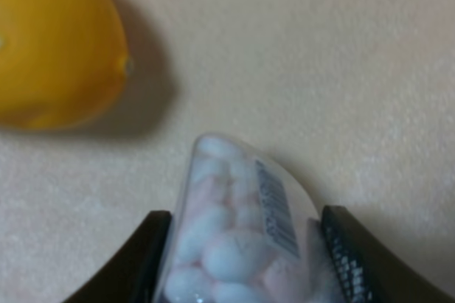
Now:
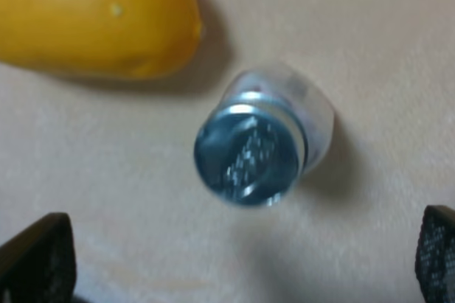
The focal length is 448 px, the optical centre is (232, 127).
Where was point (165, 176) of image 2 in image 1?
[92, 239]
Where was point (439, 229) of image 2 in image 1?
on the gripper
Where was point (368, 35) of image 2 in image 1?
[348, 73]
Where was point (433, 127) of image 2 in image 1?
[427, 189]
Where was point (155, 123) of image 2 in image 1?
[79, 173]
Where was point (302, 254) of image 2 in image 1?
out of view
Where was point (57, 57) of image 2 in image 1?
out of view
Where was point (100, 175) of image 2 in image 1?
[10, 236]
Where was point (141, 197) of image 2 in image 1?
[62, 263]
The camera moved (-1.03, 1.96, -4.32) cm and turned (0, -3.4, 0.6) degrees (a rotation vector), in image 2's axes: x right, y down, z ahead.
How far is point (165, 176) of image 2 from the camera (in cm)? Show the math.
Match in image 1: (92, 239)
Lens distortion: small
Corrected for the turn = (92, 239) rotated by (0, 3.4, -0.6) degrees = (122, 238)
Shift in y = 238 - 176 = 62 px
Pixels from centre = 238 - 127 = 111 px
Depth = (focal length × move down - pixels from centre × move ahead) / shift = (448 × 1.96 - 111 × (-4.32)) / 62 = (878.08 - (-479.52)) / 62 = 1357.6 / 62 = 21.9 cm
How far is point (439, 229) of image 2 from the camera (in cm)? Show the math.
Match in image 1: it moves with the camera, so can't triangulate
Estimated depth ≈ 10.3 cm
